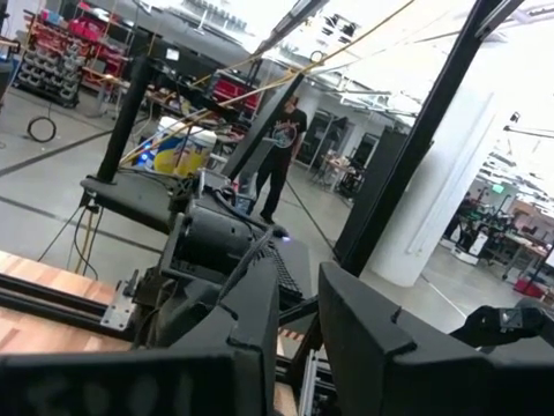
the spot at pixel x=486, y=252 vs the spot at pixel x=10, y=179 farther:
The spot at pixel x=486, y=252.
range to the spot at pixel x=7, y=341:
64 centimeters.
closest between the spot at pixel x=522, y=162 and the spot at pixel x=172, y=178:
The spot at pixel x=172, y=178.
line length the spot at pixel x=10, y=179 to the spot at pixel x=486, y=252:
577 centimeters.
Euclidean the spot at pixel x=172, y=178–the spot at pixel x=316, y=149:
440 centimeters.
